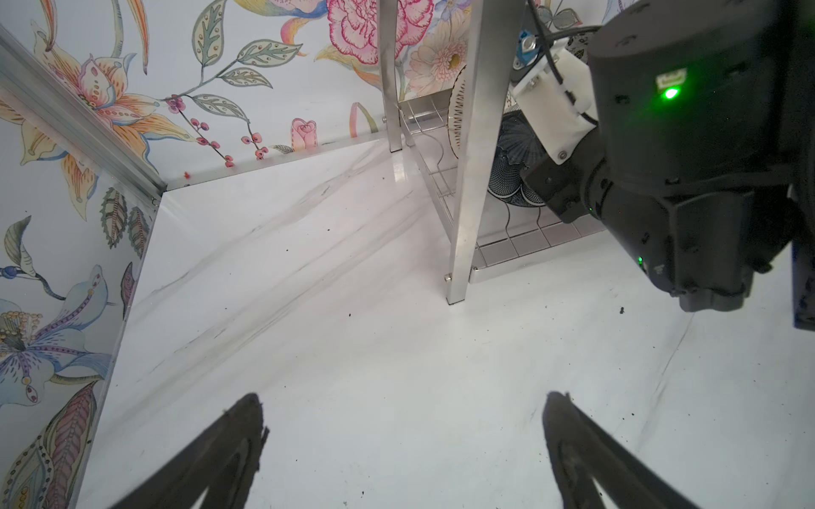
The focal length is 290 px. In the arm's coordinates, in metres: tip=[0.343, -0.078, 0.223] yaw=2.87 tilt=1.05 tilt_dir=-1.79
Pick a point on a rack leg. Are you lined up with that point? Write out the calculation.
Rack leg: pixel (496, 18)
Spot straight below the gripper: (421, 436)
Error right in the image ~ 0.044 m
Error up in the image ~ 0.125 m
Image right, in the arm's axes = (cos(yaw), sin(yaw)) = (cos(2.87), sin(2.87)) = (-0.963, 0.268)
Image up, in the arm's axes = (-sin(yaw), cos(yaw)) = (-0.268, -0.963)
Move = error right * image right + error up * image up = 0.044 * (-0.963, 0.268) + 0.125 * (-0.268, -0.963) = (-0.076, -0.109) m
Goal = tip + move = (0.343, -0.078) + (-0.076, -0.109) = (0.267, -0.187) m
Length of the move = sqrt((-0.076)**2 + (-0.109)**2) = 0.133 m
Lined up (within 0.02 m)? 0.133 >= 0.02, so no
